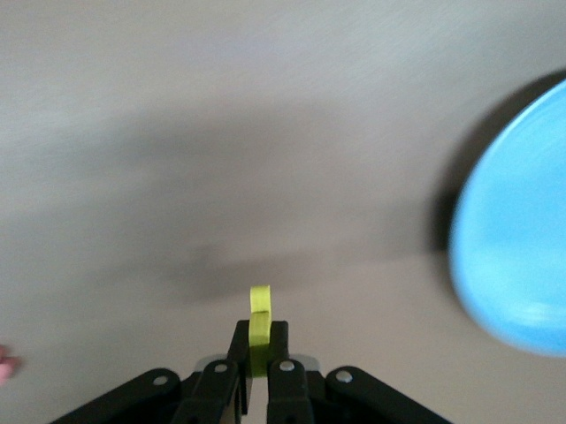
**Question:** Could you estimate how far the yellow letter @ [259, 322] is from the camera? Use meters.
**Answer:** 0.142m

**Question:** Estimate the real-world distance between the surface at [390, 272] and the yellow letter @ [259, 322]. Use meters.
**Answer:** 0.135m

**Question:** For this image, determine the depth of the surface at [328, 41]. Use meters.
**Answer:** 0.196m

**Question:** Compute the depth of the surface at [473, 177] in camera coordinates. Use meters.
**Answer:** 0.198m

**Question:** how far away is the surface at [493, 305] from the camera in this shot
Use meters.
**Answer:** 0.241m

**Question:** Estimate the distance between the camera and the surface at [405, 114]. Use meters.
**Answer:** 0.209m

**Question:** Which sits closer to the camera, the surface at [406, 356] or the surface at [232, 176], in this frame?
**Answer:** the surface at [232, 176]

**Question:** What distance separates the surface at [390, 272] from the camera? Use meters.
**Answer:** 0.245m

